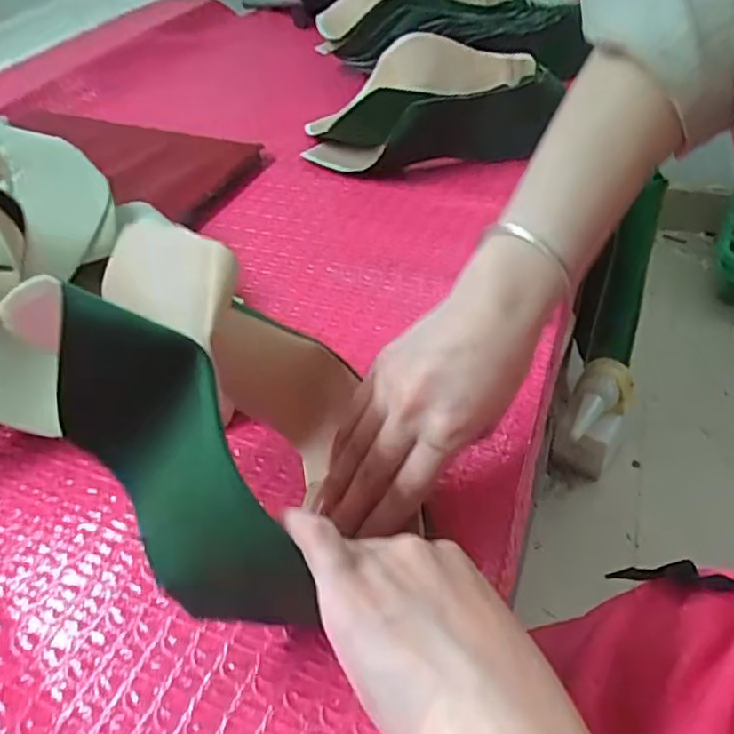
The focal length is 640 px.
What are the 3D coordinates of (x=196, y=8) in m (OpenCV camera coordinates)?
(-0.272, -0.574, 1.018)

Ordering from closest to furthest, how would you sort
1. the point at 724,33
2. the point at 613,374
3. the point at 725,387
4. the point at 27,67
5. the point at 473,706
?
the point at 473,706 < the point at 724,33 < the point at 27,67 < the point at 613,374 < the point at 725,387

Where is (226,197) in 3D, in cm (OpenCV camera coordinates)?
(-13.3, -16.0, 60.3)

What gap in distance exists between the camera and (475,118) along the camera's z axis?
23.13 inches

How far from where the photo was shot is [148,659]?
288 mm

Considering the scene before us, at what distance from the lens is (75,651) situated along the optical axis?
29.3 centimetres

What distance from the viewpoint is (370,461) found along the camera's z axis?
0.982 feet

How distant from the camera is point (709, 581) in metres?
0.42

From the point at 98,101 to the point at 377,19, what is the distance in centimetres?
41.1

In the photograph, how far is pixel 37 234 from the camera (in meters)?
0.45

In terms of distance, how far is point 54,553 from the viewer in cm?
33.2

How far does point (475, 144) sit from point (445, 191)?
0.07 metres

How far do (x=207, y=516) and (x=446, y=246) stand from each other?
348 millimetres

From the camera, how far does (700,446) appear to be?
4.468ft

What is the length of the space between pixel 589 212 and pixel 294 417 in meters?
0.17

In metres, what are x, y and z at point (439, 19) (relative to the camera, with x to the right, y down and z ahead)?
(0.083, -0.398, 0.730)

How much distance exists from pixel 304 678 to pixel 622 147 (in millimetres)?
280

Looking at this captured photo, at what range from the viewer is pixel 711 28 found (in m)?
0.28

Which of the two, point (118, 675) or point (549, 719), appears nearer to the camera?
point (549, 719)

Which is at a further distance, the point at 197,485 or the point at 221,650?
the point at 221,650

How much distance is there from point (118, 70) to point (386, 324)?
0.67 metres

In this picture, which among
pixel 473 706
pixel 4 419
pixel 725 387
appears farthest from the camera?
pixel 725 387

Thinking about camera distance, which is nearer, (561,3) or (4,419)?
(4,419)
